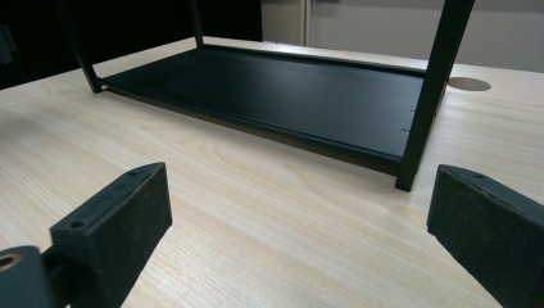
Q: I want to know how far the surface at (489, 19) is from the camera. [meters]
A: That's 1.041 m.
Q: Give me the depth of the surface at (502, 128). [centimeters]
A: It's roughly 29.6 cm from the lens.
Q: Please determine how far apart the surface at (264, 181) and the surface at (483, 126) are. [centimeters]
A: Around 25.2 cm.
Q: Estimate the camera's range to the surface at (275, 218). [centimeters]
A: 19.5 cm.
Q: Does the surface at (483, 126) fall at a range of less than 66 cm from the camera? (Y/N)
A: Y.
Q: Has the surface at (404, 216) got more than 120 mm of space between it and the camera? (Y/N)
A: Y.
